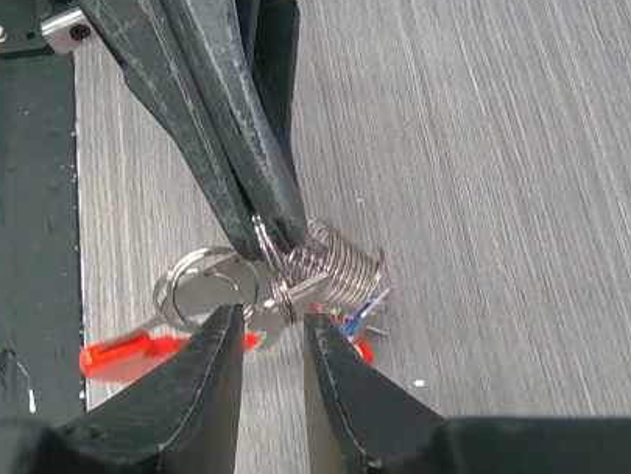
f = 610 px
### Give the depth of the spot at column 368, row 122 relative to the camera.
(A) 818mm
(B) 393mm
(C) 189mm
B

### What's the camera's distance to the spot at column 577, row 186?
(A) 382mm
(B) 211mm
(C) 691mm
A

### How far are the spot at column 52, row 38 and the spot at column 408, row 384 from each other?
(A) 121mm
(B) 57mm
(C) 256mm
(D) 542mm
C

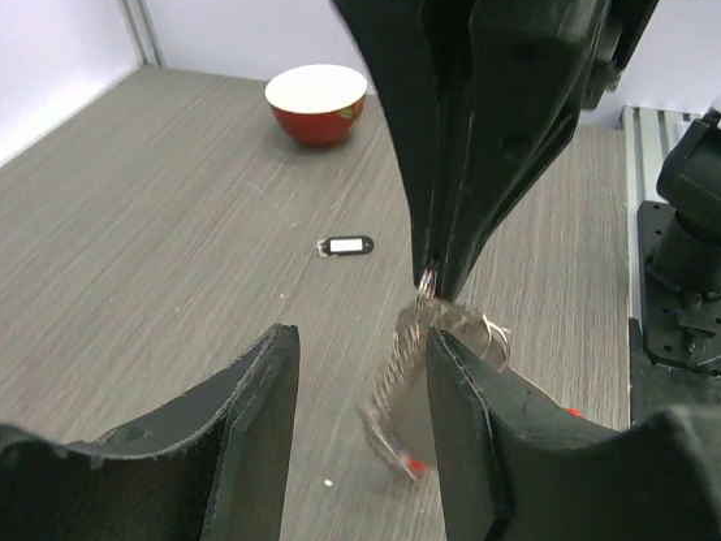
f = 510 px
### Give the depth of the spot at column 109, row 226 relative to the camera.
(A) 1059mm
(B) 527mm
B

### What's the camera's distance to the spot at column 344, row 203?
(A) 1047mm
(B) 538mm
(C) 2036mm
B

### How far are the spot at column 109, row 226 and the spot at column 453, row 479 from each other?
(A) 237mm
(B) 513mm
B

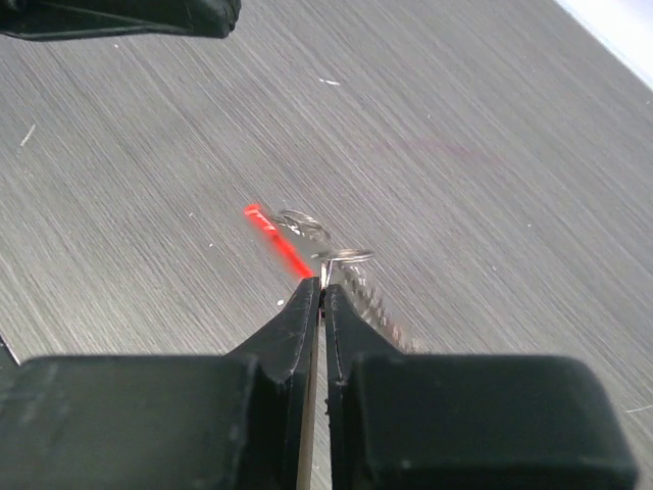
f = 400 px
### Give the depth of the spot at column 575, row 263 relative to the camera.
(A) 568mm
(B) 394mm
B

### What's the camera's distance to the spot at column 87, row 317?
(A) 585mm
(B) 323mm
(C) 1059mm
B

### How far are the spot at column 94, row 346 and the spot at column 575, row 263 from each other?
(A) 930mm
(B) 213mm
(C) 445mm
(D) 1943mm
C

